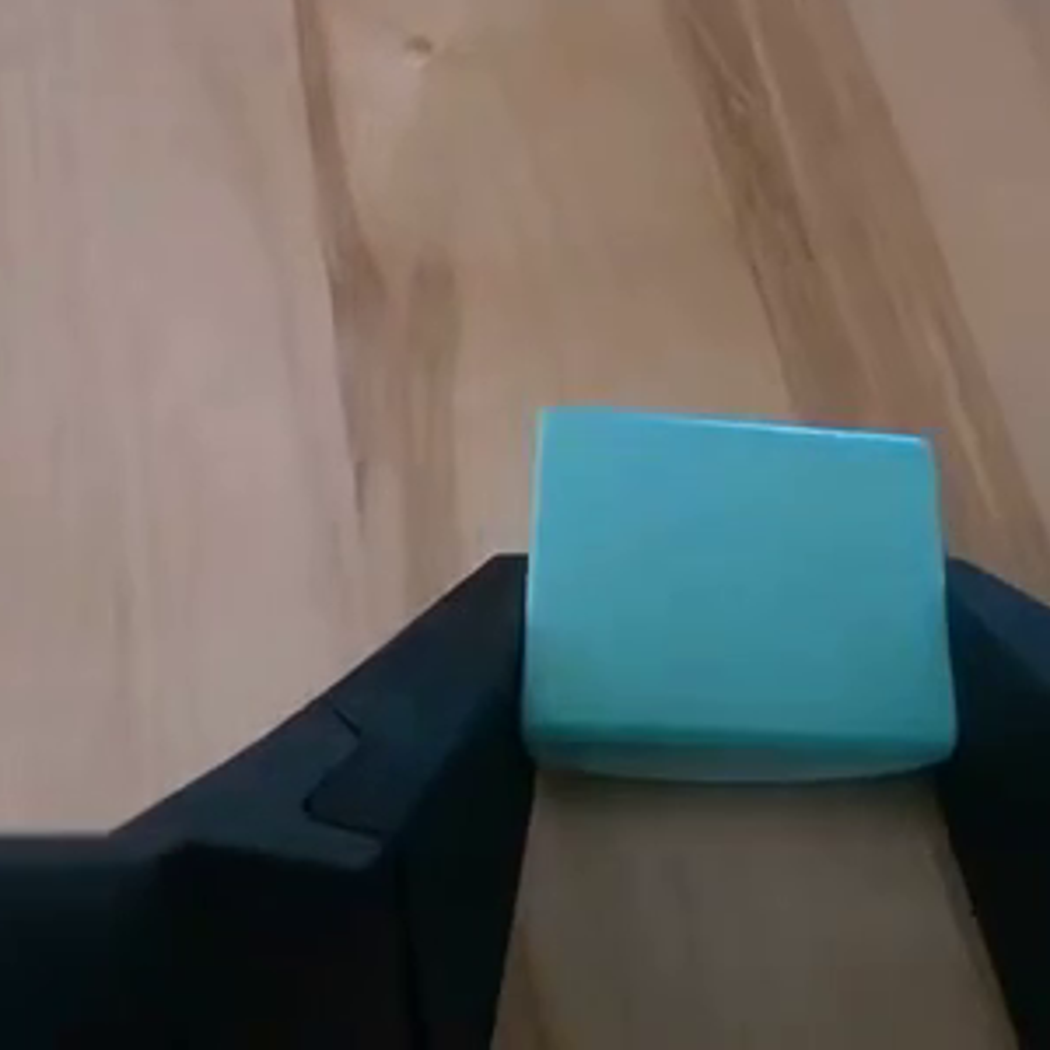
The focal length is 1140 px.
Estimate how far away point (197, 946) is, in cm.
4.0
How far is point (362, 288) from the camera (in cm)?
12.7
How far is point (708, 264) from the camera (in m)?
0.131
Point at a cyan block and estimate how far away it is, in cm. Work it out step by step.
Pixel: (740, 596)
Edges: (526, 590), (946, 605)
Span in the image = sqrt((946 - 526)^2 + (605 - 590)^2) = 420 px
Real span ≈ 3.5 cm
Distance = focal length * real span / span in the image = 1140 * 3.5 / 420 = 9.5 cm
